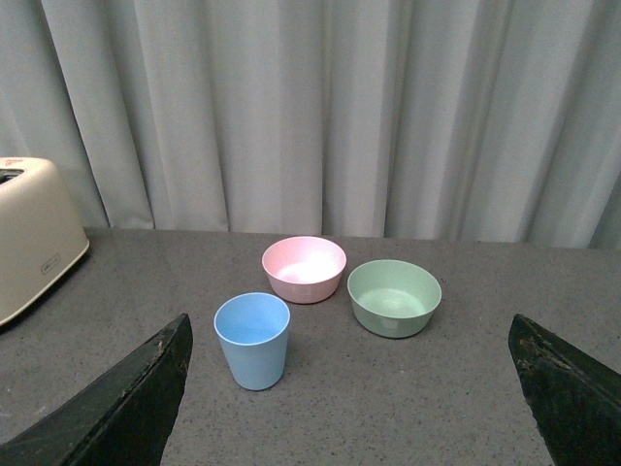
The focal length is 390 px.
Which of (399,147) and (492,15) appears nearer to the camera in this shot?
(492,15)

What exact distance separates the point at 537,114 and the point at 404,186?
0.229 meters

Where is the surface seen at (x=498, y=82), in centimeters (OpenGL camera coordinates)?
(29.4, 24.5, -60.2)

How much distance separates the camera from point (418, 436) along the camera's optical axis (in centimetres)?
37.1

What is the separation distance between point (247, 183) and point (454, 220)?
38.7 cm

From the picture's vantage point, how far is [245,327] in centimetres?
43.8

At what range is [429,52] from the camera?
571mm

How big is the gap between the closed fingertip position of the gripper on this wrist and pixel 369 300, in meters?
0.448

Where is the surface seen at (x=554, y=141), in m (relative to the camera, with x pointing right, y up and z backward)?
(0.386, 0.153, -0.607)

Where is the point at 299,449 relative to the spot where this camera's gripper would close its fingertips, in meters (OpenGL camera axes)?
(-0.019, -0.177, -0.259)

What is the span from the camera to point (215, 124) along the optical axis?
0.628 meters

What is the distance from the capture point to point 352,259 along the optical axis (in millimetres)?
641

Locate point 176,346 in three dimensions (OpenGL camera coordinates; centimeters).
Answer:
(-3.1, -2.5, -8.8)

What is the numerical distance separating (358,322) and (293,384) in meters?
0.127

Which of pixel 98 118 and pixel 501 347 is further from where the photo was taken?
pixel 98 118

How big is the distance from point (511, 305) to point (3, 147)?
2.781ft

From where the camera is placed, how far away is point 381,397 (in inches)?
16.07

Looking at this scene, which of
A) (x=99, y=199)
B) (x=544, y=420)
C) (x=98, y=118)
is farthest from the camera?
(x=99, y=199)

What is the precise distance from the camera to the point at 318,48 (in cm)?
55.4

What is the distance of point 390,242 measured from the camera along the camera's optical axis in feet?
2.260

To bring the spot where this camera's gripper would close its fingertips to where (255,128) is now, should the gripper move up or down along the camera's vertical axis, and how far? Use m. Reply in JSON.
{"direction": "up", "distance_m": 0.195}

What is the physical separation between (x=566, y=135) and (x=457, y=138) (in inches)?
7.24

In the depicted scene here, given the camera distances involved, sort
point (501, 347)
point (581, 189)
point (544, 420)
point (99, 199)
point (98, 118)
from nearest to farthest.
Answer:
point (544, 420) → point (501, 347) → point (98, 118) → point (581, 189) → point (99, 199)

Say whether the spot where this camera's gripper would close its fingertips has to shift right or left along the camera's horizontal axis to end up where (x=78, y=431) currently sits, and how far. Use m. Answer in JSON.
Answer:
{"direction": "left", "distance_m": 0.045}

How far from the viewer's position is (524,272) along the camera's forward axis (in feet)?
1.988

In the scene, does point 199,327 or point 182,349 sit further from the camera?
point 199,327

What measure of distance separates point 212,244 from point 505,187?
0.517m
